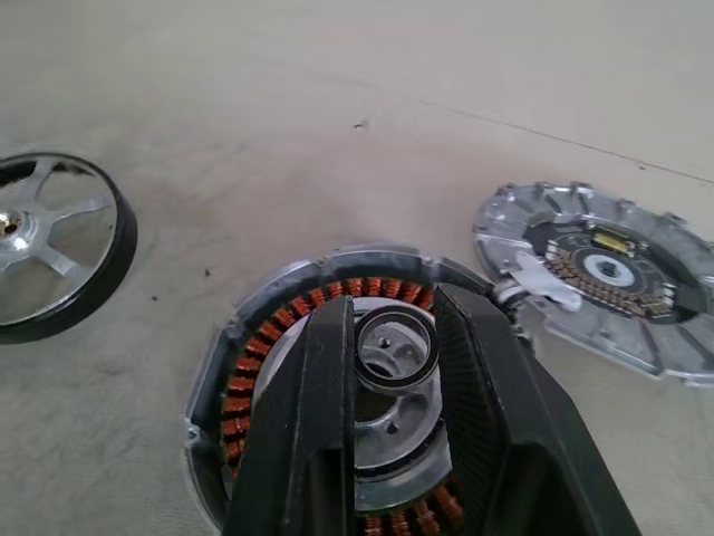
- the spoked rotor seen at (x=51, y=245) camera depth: 0.19 metres
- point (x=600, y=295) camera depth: 0.13 metres
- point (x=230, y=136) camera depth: 0.24 metres
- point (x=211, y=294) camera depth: 0.17 metres
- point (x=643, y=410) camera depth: 0.12 metres
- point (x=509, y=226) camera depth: 0.15 metres
